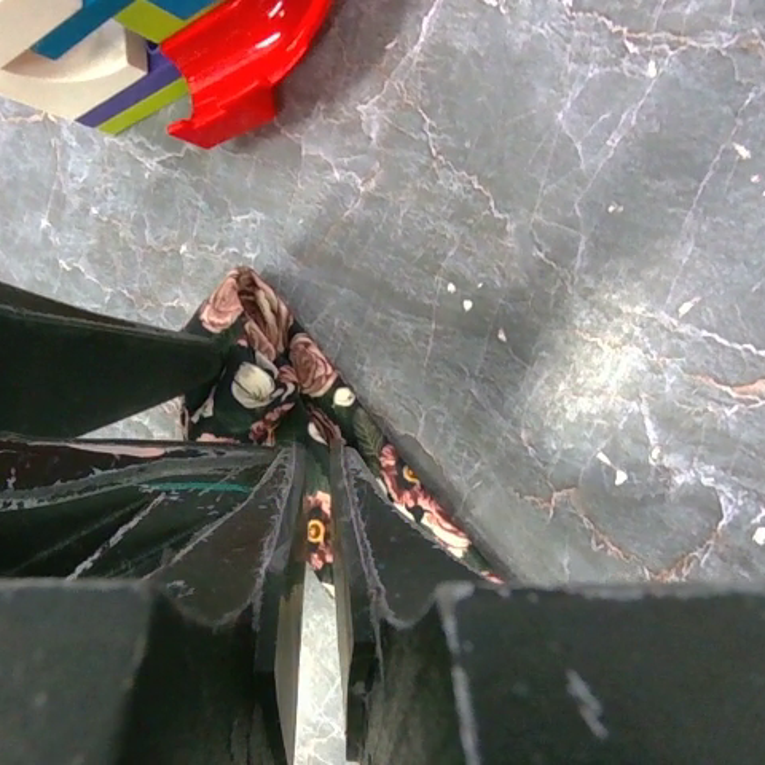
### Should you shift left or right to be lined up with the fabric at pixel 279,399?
left

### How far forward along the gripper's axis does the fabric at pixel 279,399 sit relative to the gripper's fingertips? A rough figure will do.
2 in

